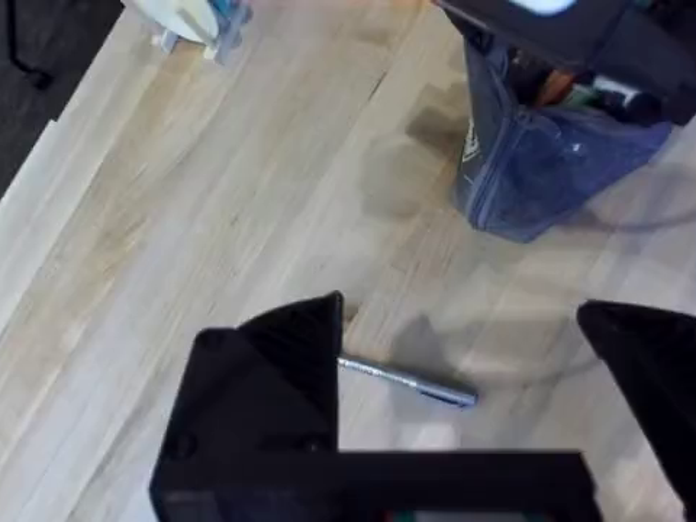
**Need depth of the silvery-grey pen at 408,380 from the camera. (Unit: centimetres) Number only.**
40.8

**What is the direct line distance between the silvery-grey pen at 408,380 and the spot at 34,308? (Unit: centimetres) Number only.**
39.1

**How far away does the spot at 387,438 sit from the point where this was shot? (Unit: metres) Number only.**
0.408

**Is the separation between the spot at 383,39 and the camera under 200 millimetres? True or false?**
false

